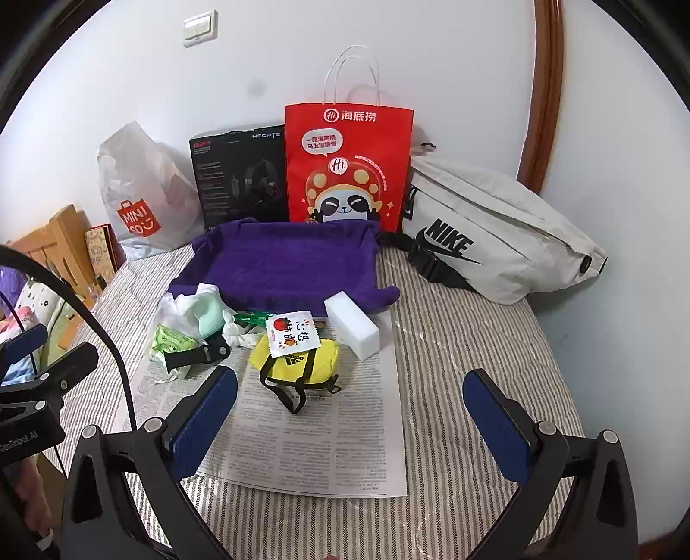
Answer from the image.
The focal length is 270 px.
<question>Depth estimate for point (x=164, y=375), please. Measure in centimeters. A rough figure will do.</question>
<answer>29cm</answer>
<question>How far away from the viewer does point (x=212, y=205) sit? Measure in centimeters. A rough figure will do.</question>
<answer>51cm</answer>
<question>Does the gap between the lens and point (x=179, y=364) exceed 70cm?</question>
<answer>no</answer>
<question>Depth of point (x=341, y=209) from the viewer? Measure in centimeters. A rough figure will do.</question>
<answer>51cm</answer>
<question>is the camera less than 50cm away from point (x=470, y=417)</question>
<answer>yes</answer>
